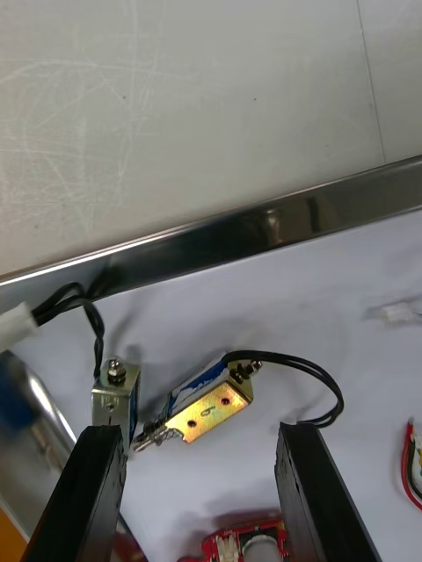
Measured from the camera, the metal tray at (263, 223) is 10.9 centimetres away.
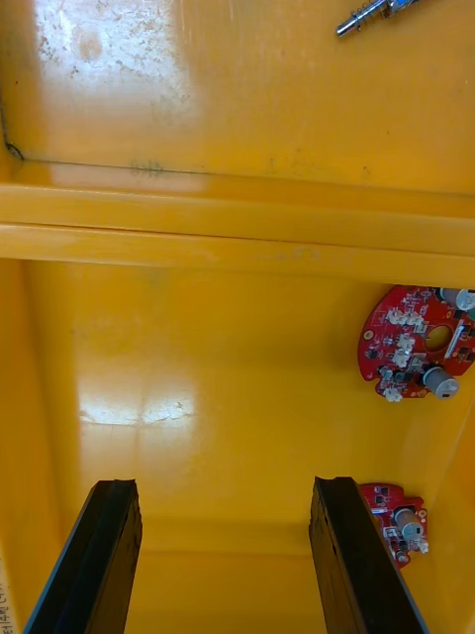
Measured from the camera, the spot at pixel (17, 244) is 16.1 centimetres away.
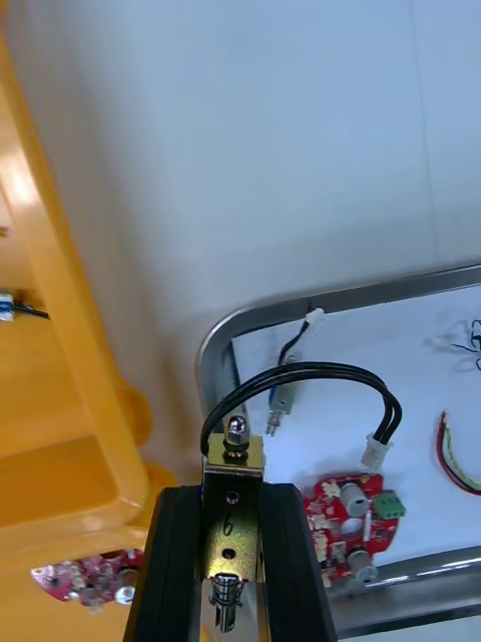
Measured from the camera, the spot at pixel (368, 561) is 28.2 centimetres away.
